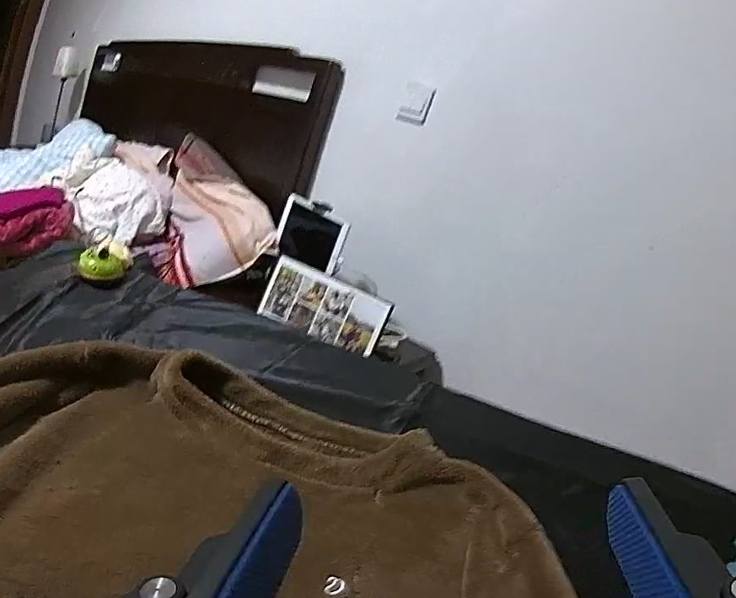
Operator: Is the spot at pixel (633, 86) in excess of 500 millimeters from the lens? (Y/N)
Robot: Y
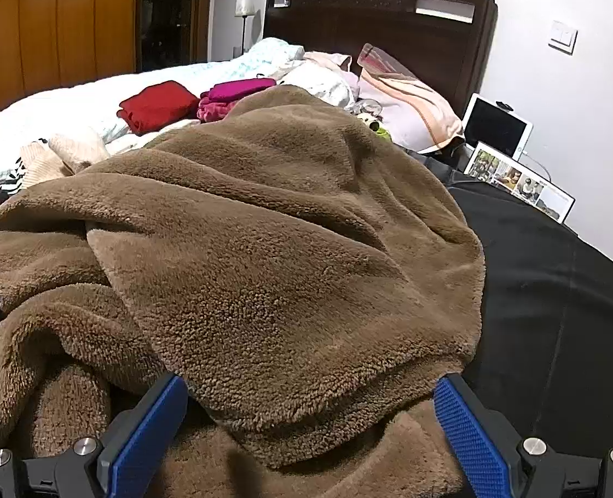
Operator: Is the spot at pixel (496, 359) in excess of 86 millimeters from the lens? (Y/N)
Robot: Y
